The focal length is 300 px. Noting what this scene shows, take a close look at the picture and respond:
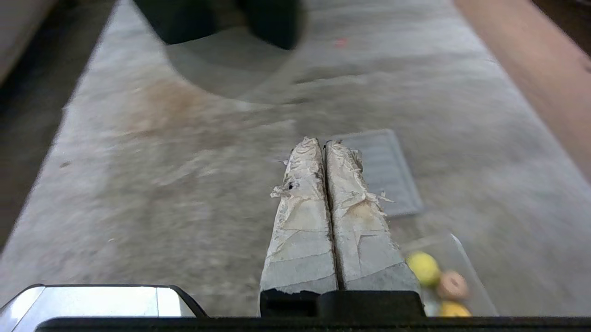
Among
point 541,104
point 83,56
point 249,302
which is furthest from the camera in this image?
point 83,56

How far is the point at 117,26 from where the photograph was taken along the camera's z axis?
1.298 meters

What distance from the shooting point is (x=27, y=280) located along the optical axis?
2.307ft

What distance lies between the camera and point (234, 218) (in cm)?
75.9

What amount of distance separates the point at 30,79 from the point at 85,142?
47.1cm

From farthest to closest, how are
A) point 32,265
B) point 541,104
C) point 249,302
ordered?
point 541,104 > point 32,265 > point 249,302

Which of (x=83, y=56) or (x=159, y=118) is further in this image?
(x=83, y=56)

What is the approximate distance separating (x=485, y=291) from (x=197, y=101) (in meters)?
0.944

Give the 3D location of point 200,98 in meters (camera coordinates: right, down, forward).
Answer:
(-0.325, -0.233, 1.007)

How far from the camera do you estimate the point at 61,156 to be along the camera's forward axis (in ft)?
2.983

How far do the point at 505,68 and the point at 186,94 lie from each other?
110.0cm

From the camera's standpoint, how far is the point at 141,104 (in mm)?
1012

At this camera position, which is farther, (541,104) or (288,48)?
(288,48)

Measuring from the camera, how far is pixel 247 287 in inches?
26.18

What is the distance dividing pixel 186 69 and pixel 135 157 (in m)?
0.401

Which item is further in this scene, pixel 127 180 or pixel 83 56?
pixel 83 56

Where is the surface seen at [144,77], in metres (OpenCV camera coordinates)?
(-0.560, -0.331, 1.089)

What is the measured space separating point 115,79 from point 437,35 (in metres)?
1.226

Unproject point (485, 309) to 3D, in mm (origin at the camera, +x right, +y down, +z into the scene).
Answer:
(365, 274, 564)

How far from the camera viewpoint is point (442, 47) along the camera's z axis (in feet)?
3.530

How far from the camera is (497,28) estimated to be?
112.8 cm

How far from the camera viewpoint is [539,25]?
1.124 meters

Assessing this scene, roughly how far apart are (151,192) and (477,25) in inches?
51.75
